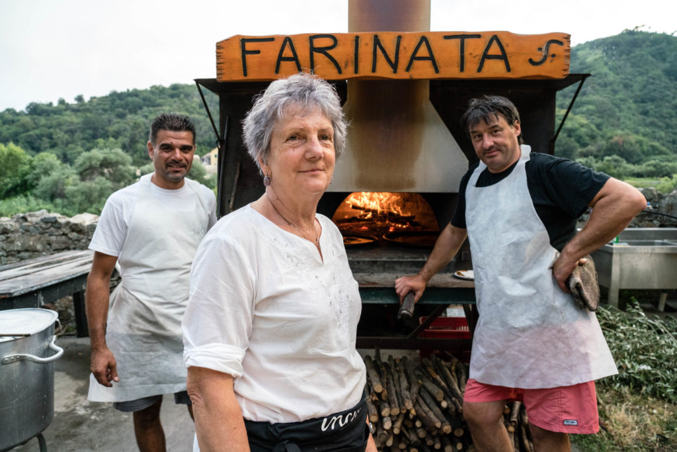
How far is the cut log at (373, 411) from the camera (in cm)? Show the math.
Opposite edges: (369, 396), (373, 423)
Real size ≈ 18.0 cm
Size in the image = √((373 − 369)² + (423 − 396)²) = 27 px
Focal length ≈ 420 px
Depth = focal length × real size ÷ size in the image = 420 × 18.0 ÷ 27 = 280.0 cm
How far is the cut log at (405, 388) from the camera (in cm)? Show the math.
Opposite edges: (398, 360), (409, 410)
Real size ≈ 36.3 cm
Size in the image = √((409 − 398)² + (410 − 360)²) = 51 px
Depth = focal length × real size ÷ size in the image = 420 × 36.3 ÷ 51 = 298.9 cm
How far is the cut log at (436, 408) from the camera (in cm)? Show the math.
Opposite edges: (421, 387), (449, 433)
Real size ≈ 35.8 cm
Size in the image = √((449 − 421)² + (433 − 387)²) = 54 px
Depth = focal length × real size ÷ size in the image = 420 × 35.8 ÷ 54 = 278.4 cm
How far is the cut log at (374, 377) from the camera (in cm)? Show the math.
Opposite edges: (366, 355), (379, 393)
Real size ≈ 29.7 cm
Size in the image = √((379 − 366)² + (393 − 355)²) = 40 px
Depth = focal length × real size ÷ size in the image = 420 × 29.7 ÷ 40 = 311.9 cm
